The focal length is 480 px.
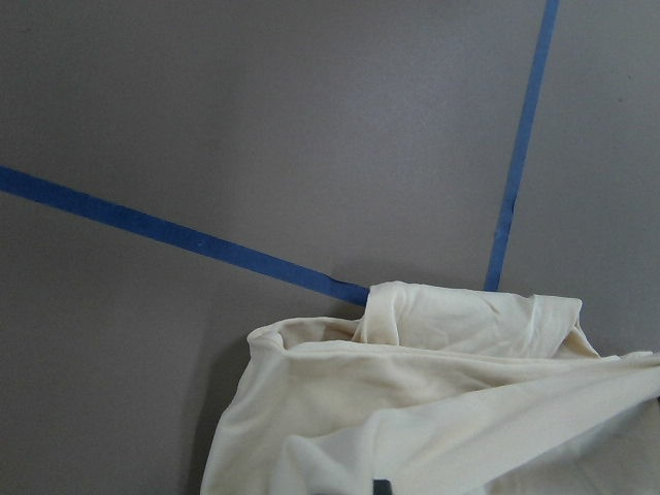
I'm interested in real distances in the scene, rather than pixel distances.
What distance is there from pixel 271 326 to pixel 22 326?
10.4cm

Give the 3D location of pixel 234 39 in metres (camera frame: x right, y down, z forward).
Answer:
(-0.047, -0.104, 0.237)

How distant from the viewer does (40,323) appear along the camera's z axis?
0.661 feet

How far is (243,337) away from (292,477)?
6.6cm

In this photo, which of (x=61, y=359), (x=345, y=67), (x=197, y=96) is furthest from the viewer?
(x=345, y=67)

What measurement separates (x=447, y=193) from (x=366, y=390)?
0.121 metres

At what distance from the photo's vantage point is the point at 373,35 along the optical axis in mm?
265

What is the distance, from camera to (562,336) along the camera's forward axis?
0.920 feet

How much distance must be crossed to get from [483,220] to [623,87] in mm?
156

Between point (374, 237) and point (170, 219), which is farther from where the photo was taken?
point (374, 237)

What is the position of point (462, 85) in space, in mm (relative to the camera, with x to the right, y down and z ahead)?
(78, -98, 284)

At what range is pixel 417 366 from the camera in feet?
0.783

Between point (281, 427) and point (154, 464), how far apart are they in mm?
58

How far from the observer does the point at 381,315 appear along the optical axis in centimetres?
23.4

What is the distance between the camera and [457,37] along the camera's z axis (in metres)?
0.285

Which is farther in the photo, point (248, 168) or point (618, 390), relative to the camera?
point (618, 390)

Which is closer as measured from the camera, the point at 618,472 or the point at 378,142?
the point at 378,142

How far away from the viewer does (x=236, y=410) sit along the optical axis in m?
0.218

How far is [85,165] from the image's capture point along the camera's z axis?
0.690 ft

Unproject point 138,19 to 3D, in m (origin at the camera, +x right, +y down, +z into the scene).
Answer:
(-0.089, -0.107, 0.221)

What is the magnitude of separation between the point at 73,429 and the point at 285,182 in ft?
0.478

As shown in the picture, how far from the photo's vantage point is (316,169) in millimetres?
248

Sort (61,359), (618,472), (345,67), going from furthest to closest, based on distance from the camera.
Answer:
(618,472) > (345,67) > (61,359)
